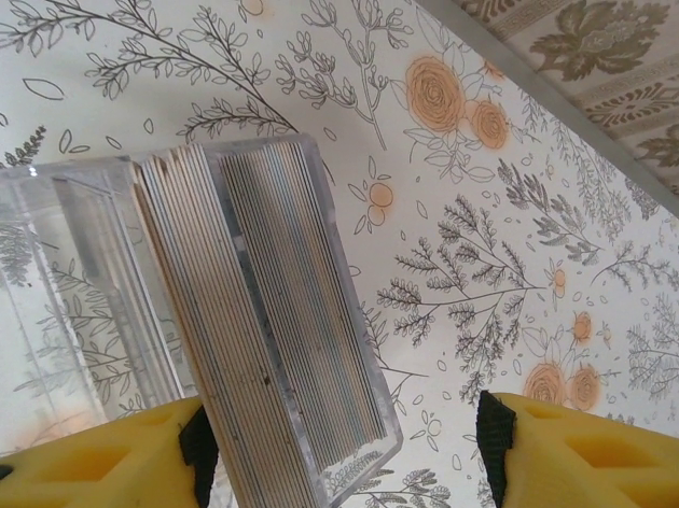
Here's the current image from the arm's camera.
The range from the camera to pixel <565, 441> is 0.068 metres.
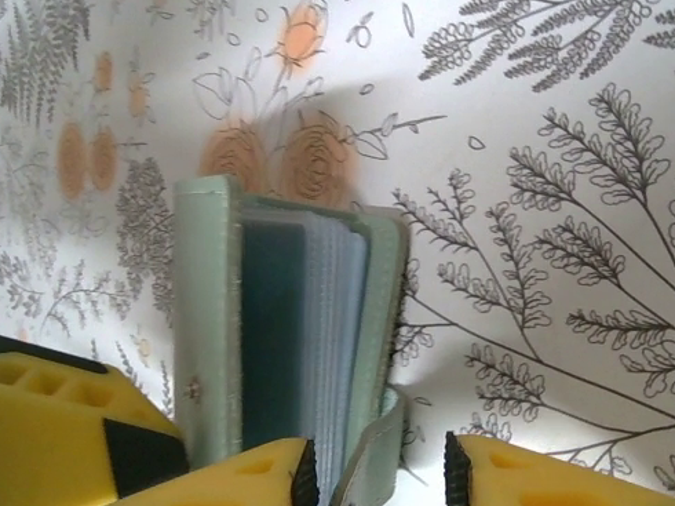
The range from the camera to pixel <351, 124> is 0.140 metres.
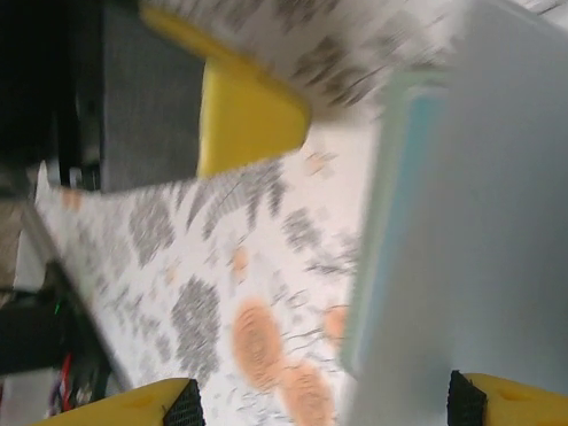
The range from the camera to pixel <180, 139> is 0.140 metres.
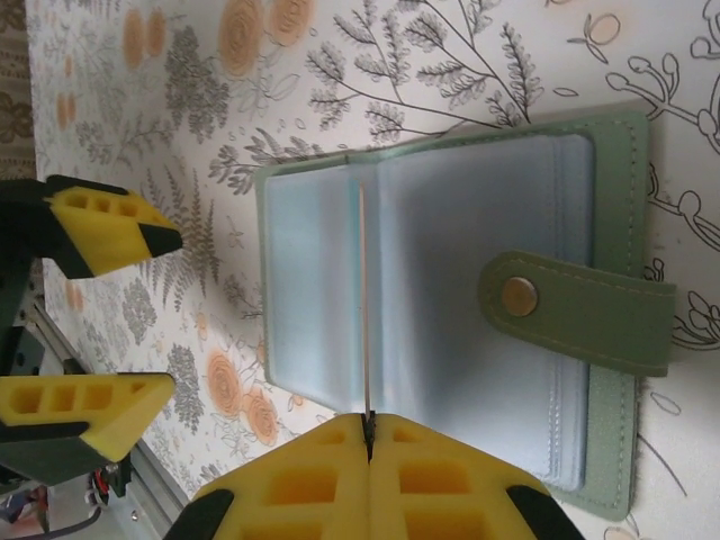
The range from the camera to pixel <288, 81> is 0.195 metres.
